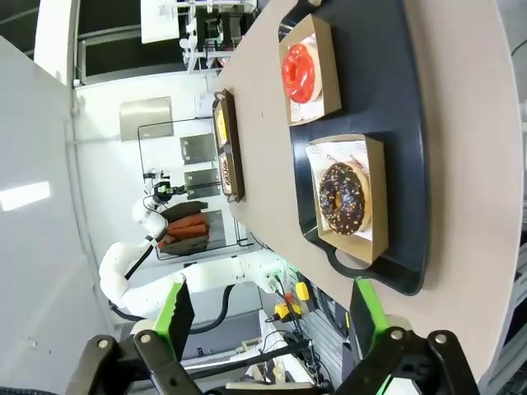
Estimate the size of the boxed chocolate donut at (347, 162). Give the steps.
Real size ≈ 15.0 cm
Opposite edges: (343, 135), (352, 255)
Size in the image = √((352 - 343)² + (255 - 135)²) = 120 px
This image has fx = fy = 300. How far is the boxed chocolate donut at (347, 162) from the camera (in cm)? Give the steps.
Depth = focal length × real size / size in the image = 300 × 15.0 / 120 = 37.5 cm
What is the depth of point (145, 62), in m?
4.156
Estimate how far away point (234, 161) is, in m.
0.959
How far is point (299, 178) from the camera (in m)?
0.510
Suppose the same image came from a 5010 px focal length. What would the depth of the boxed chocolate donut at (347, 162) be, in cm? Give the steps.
Depth = focal length × real size / size in the image = 5010 × 15.0 / 120 = 626.2 cm
